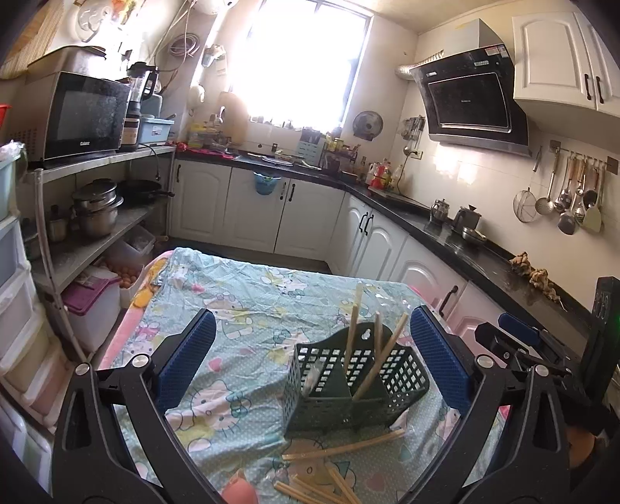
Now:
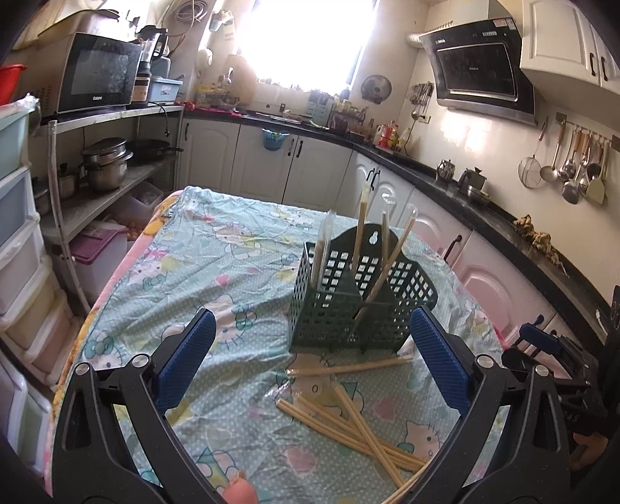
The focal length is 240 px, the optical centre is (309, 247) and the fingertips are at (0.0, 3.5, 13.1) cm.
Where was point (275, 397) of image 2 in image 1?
[273, 480]
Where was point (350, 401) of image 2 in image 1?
[342, 479]
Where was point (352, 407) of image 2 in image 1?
[344, 485]
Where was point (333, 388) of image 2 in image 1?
[326, 468]
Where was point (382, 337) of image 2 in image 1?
[375, 417]
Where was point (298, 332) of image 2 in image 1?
[292, 421]
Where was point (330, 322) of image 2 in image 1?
[325, 411]
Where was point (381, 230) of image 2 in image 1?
[373, 326]
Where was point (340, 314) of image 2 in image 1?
[334, 405]
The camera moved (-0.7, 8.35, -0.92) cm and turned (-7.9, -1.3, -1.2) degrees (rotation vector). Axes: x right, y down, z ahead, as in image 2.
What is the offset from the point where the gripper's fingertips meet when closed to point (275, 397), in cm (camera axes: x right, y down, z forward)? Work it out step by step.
In image 1: (273, 480)
Lens distortion: too large to triangulate
Estimated depth ≈ 22.6 cm
Right of the camera ≈ -3.8 cm
Down from the camera ≈ 16.7 cm
Offset = (right, down, depth) - fingertips = (-3.8, 16.7, 22.6) - (0.0, 3.5, 13.1) = (-3.8, 13.2, 9.5) cm
If I closed now, would that point be between the fingertips? no
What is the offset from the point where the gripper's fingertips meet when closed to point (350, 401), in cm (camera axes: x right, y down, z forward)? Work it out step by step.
In image 1: (342, 479)
Lens distortion: too large to triangulate
Estimated depth ≈ 23.2 cm
Right of the camera ≈ 4.7 cm
Down from the camera ≈ 17.8 cm
Offset = (right, down, depth) - fingertips = (4.7, 17.8, 23.2) - (0.0, 3.5, 13.1) = (4.7, 14.3, 10.1) cm
If I closed now, would that point be between the fingertips? no
